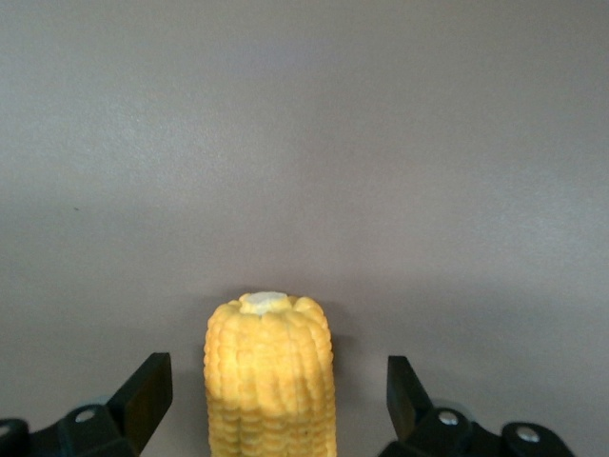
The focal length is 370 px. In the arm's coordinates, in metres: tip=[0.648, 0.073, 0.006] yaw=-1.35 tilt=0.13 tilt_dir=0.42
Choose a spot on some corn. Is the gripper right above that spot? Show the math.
Corn: pixel (269, 382)
Going straight down, the gripper lands at: (282, 364)
Error right in the image ≈ -0.001 m
Error up in the image ≈ 0.005 m (measured parallel to the ground, though from here the point appears below the landing spot)
Image right, in the arm's axes = (cos(yaw), sin(yaw)) = (cos(-1.35), sin(-1.35)) = (0.219, -0.976)
Image up, in the arm's axes = (-sin(yaw), cos(yaw)) = (0.976, 0.219)
Move = error right × image right + error up × image up = -0.001 × (0.219, -0.976) + 0.005 × (0.976, 0.219) = (0.005, 0.002) m
New position = tip + move = (0.648, 0.073) + (0.005, 0.002) = (0.653, 0.075) m
Length of the move = √(0.005² + 0.002²) = 0.005 m
Lined up (within 0.02 m)? 0.005 < 0.02, so yes
